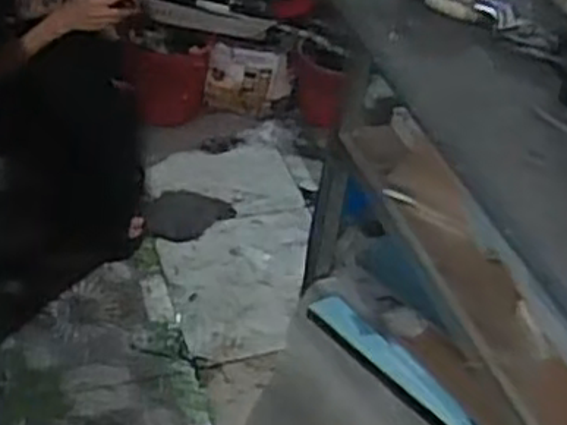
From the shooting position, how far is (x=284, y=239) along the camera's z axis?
224.5 cm

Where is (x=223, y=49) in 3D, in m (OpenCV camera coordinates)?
(-0.162, -0.440, 2.449)

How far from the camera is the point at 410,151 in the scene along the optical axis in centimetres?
121.0

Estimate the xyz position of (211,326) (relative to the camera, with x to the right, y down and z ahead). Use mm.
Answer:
(-159, 249, 2046)

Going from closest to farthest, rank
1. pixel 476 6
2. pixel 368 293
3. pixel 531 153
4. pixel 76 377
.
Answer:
pixel 531 153
pixel 476 6
pixel 368 293
pixel 76 377

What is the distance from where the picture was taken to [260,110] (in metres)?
2.555

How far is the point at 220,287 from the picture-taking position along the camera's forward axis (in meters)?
2.126

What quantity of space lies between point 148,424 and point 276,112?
1.043 meters

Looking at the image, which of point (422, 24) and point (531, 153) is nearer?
point (531, 153)

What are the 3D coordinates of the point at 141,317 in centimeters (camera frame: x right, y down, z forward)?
(-31.3, 22.9, 203.3)

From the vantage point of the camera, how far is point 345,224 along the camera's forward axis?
1413 mm

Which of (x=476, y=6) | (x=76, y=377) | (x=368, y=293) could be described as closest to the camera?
(x=476, y=6)

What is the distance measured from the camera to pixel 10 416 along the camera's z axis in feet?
5.814

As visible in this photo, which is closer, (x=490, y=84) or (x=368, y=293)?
(x=490, y=84)

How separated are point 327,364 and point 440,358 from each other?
0.593 feet

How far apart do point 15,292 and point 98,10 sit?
0.694 meters

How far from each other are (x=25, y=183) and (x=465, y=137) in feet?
4.656

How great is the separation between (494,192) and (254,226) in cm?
146.2

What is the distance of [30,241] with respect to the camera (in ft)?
6.827

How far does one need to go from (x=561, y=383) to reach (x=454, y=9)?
1.355ft

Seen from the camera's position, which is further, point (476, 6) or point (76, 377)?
point (76, 377)

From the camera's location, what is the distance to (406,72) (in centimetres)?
95.6

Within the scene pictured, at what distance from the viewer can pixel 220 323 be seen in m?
2.060
